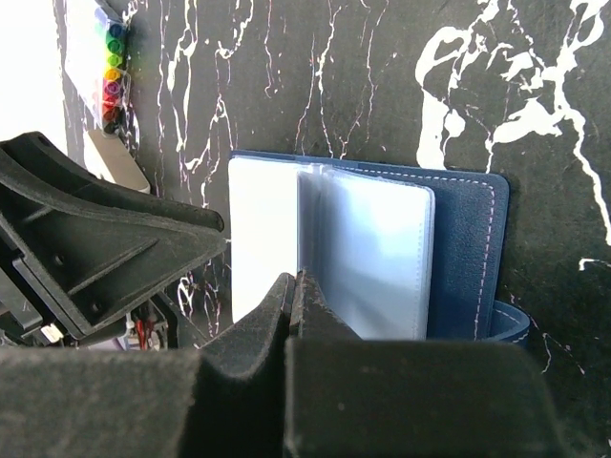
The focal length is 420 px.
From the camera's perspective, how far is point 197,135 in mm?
277

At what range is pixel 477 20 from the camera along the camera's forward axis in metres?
0.125

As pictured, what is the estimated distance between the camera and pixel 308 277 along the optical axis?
0.459 ft

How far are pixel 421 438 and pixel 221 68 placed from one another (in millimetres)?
246

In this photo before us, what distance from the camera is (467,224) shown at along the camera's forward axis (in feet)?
0.440

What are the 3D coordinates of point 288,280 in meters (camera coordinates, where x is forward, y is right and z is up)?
(0.136, -0.005, -0.017)

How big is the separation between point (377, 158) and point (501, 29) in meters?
0.061

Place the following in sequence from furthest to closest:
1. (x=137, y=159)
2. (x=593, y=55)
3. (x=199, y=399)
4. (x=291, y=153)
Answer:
(x=137, y=159) > (x=291, y=153) > (x=593, y=55) > (x=199, y=399)

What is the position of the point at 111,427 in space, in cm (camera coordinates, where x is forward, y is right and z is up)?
(3.0, -1.4, -1.4)

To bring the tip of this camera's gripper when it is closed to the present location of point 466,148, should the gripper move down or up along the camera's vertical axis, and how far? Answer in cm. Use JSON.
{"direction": "up", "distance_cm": 4.6}

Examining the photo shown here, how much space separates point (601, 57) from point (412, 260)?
0.265ft

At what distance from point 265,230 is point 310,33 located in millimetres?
96

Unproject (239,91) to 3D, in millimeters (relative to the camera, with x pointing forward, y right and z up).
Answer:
(232, -37, 77)

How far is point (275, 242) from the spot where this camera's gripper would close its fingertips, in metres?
0.065

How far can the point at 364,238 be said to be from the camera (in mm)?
167

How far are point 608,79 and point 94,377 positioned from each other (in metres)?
0.127

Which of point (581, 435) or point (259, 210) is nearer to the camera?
point (581, 435)

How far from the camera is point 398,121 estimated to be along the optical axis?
153 millimetres

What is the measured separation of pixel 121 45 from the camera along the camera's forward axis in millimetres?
347

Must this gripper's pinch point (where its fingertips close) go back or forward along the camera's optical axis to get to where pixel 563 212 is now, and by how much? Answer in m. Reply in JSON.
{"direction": "back", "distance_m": 0.034}

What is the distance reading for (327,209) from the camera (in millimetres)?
181

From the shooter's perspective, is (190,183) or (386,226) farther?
(190,183)

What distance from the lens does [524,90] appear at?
4.65 inches

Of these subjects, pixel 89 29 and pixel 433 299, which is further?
pixel 89 29

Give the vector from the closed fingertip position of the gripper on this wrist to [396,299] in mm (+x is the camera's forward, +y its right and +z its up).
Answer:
(8, 39, -8)

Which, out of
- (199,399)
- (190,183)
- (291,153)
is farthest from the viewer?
(190,183)

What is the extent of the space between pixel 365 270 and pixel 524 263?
6.1cm
